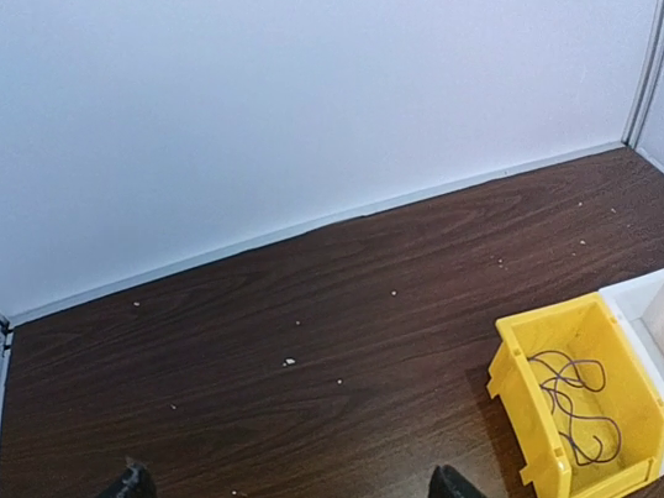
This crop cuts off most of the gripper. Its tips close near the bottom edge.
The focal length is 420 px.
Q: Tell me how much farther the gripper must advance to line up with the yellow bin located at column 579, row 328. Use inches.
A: 8.9
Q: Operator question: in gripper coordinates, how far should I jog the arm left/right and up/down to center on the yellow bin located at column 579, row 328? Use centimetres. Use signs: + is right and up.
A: 28.3, -9.8
